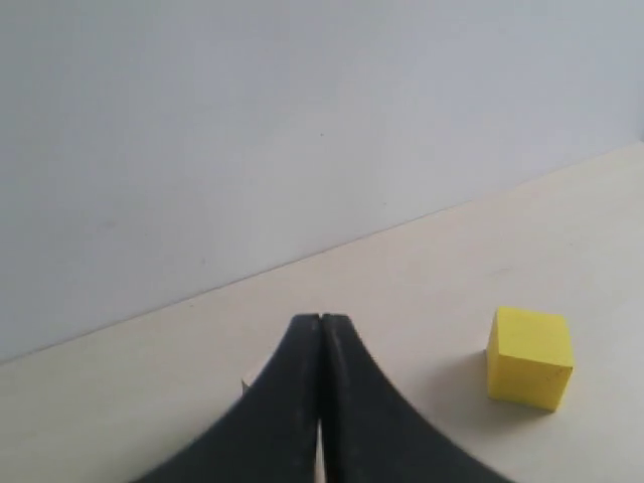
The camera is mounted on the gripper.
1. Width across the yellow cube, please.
7.5 cm.
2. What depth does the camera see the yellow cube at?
42.5 cm.
